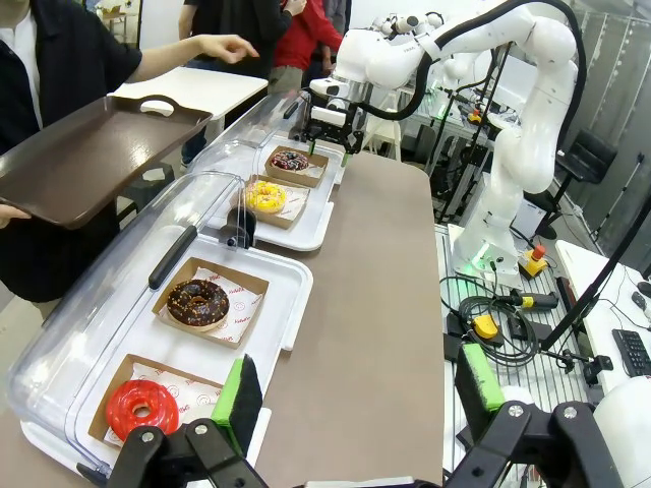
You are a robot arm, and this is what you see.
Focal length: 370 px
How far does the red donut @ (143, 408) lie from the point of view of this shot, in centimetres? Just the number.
38
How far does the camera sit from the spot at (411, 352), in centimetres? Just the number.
57
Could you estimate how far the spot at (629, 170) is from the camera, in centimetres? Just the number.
246
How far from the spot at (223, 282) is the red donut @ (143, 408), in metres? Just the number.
0.25
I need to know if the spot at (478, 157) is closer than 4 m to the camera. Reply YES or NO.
YES
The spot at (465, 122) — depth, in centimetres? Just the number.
232
